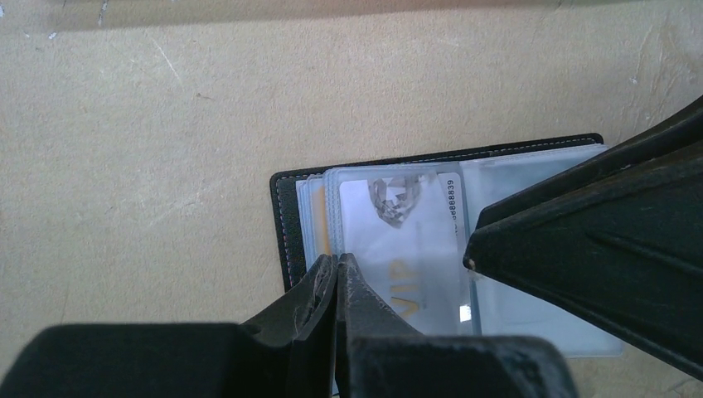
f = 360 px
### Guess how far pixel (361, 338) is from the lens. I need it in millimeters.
About 33 mm from the camera.

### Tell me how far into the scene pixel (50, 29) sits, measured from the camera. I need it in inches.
About 5.9 in from the camera.

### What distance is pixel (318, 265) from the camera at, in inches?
4.8 in from the camera.

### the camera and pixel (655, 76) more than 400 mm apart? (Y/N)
N

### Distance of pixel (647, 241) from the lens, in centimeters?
Maybe 8.7 cm.

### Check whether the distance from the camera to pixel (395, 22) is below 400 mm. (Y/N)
Y

